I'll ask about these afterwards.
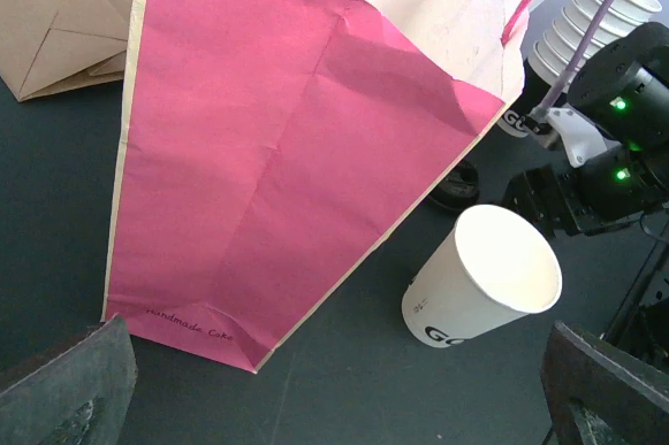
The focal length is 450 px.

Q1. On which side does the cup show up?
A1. Right

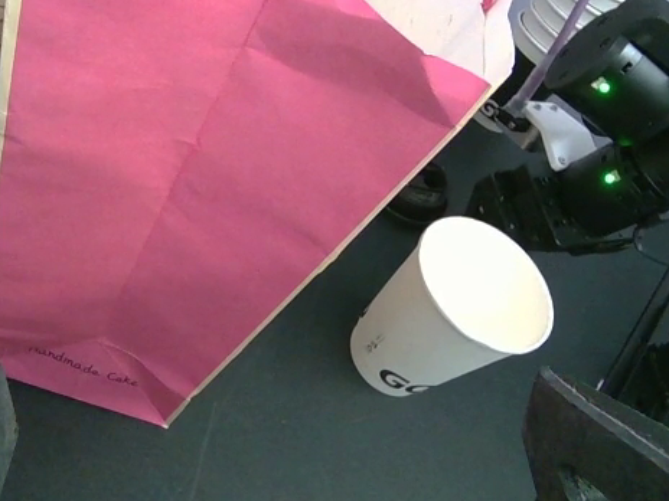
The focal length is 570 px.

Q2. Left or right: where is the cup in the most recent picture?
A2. Right

